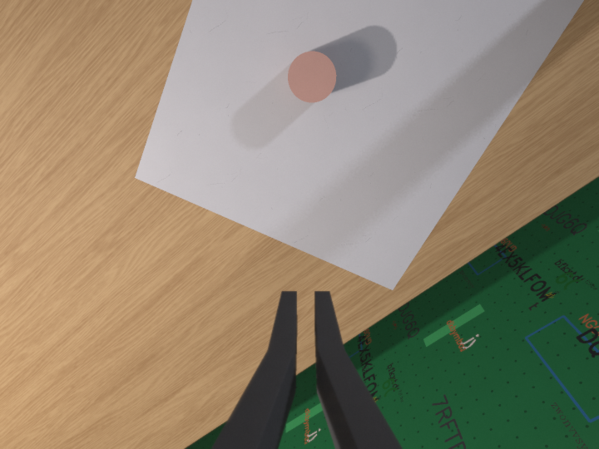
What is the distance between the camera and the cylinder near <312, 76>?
Around 0.361 m.

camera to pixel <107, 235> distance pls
Around 0.470 m.

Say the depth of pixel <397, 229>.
Around 0.458 m.

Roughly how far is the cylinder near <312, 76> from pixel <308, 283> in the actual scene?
Around 0.239 m.

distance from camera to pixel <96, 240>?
Around 0.472 m.

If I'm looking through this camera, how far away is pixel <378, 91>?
Around 0.401 m.

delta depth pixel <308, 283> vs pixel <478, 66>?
Around 0.098 m.

